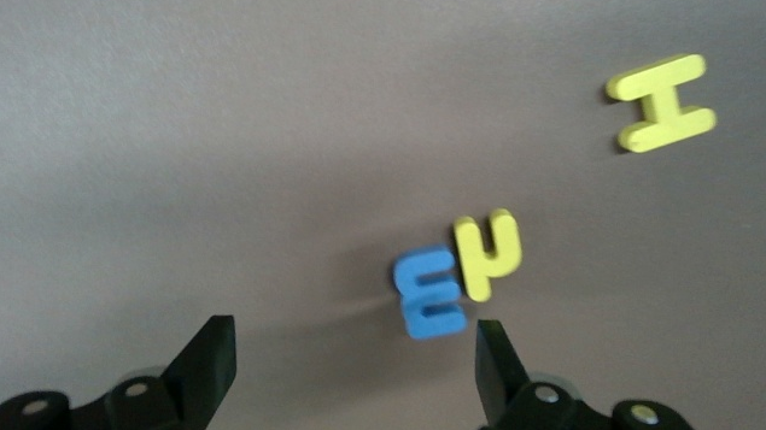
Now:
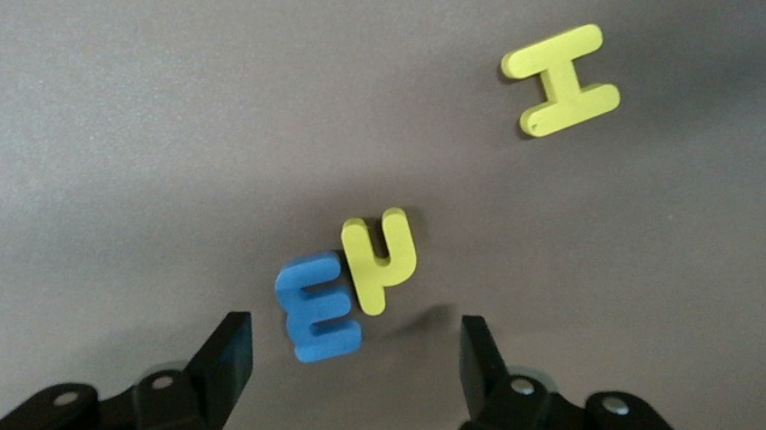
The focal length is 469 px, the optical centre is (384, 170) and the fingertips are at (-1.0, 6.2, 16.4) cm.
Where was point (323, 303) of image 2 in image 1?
[435, 289]
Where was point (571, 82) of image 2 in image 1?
[672, 105]
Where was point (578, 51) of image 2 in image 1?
[681, 78]
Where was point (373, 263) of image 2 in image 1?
[482, 256]
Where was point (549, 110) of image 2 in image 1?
[650, 129]
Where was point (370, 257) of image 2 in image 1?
[480, 251]
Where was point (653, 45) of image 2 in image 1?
[749, 73]
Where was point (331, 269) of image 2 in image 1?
[445, 260]
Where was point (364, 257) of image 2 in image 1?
[475, 251]
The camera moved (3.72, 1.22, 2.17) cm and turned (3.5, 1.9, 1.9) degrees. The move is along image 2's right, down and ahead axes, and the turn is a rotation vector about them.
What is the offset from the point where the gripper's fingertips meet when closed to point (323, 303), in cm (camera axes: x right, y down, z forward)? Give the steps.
Same point in image 1: (435, 289)
Lens distortion: small
With the camera's turn undone = (435, 289) rotated by (-3.5, -1.9, -1.9) degrees = (425, 318)
Disparity in x = 425 - 323 = 102 px
Pixels from centre = 425 - 384 = 41 px
Depth = (focal length * move right - pixels from centre * move ahead) / disparity = (469 * 3.72 - 41 * 2.17) / 102 = (1744.68 - 88.97) / 102 = 1655.71 / 102 = 16.2 cm
Right of the camera = (x - centre x) * depth / focal length = (323 - 384) * 16.2 / 469 = -2.1 cm
Down from the camera = (y - centre y) * depth / focal length = (303 - 170) * 16.2 / 469 = 4.6 cm
From the fingertips = (right, down, depth) - fingertips = (-2.1, 4.6, 16.2) - (-1.0, 6.2, 16.4) = (-1.1, -1.6, -0.2) cm
Would closing now pinch that exact spot? maybe
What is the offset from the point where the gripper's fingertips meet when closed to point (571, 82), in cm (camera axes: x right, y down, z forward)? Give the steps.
Same point in image 1: (672, 105)
Lens distortion: small
With the camera's turn undone = (672, 105) rotated by (-3.5, -1.9, -1.9) degrees = (647, 126)
Disparity in x = 647 - 571 = 76 px
Pixels from centre = 647 - 384 = 263 px
Depth = (focal length * move right - pixels from centre * move ahead) / disparity = (469 * 3.72 - 263 * 2.17) / 76 = (1744.68 - 570.71) / 76 = 1173.97 / 76 = 15.4 cm
Right of the camera = (x - centre x) * depth / focal length = (571 - 384) * 15.4 / 469 = 6.1 cm
Down from the camera = (y - centre y) * depth / focal length = (82 - 170) * 15.4 / 469 = -2.9 cm
From the fingertips = (right, down, depth) - fingertips = (6.1, -2.9, 15.4) - (-1.0, 6.2, 16.4) = (7.1, -9.1, -1.0) cm
Would closing now pinch that exact spot? no
